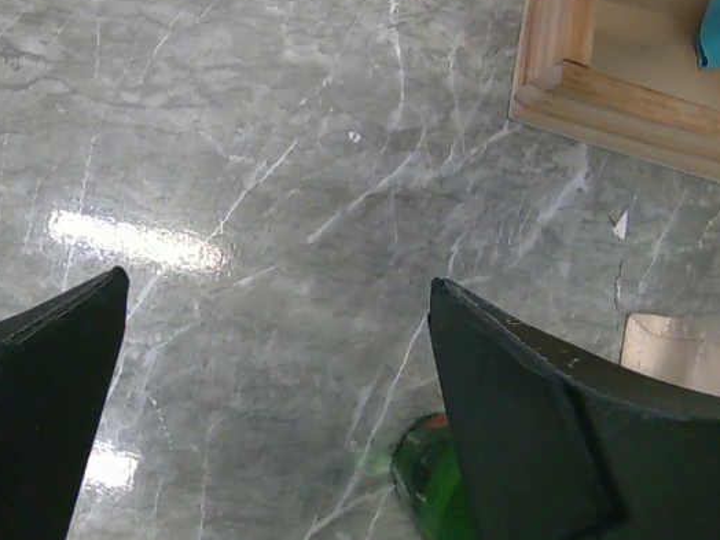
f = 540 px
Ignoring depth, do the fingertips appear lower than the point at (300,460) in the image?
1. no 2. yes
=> 1.
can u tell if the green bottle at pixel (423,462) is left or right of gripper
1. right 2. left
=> 1.
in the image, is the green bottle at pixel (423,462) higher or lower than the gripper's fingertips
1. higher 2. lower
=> 2.
